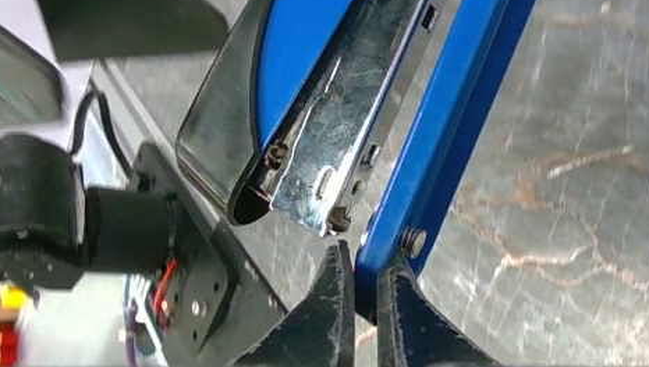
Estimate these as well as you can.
Query: please estimate depth for point x=444, y=280
Round it. Tell me briefly.
Result: Roughly 26 cm.
Query: Which one is deeper in the image, point x=176, y=275 or point x=372, y=252? Tell me briefly.
Result: Point x=176, y=275 is farther.
Query: Taking depth into account, what's the distance between point x=444, y=280 and point x=169, y=337? Round it. Tell me briefly.
Result: It's about 26 cm.
Query: How far from the camera would you say point x=135, y=253 is? Round it. Tell me briefly.
Result: About 43 cm from the camera.
